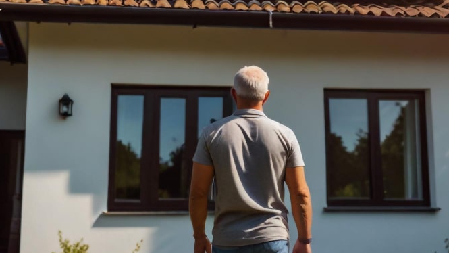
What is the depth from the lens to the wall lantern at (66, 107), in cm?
741.0
